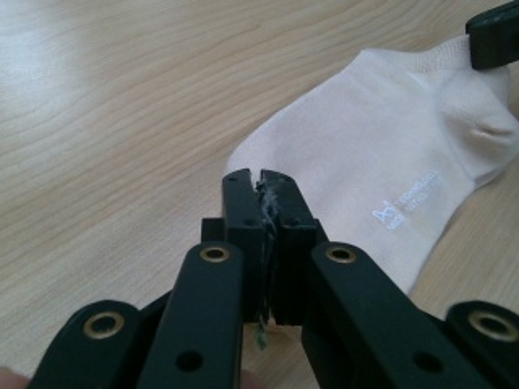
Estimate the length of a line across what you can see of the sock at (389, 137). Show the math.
Actual span ≈ 9.1 cm
Endpoints: (322, 84), (464, 197)
Apparent span = √((464 − 322)² + (197 − 84)²) = 181 px
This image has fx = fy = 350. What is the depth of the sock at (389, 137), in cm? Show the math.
Distance = focal length × actual span ÷ apparent span = 350 × 9.1 ÷ 181 = 17.6 cm
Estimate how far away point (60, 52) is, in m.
0.201
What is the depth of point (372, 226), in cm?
13.6
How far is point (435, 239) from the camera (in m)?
0.153
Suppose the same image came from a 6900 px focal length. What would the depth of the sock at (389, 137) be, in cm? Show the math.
Distance = focal length × actual span ÷ apparent span = 6900 × 9.1 ÷ 181 = 346.9 cm
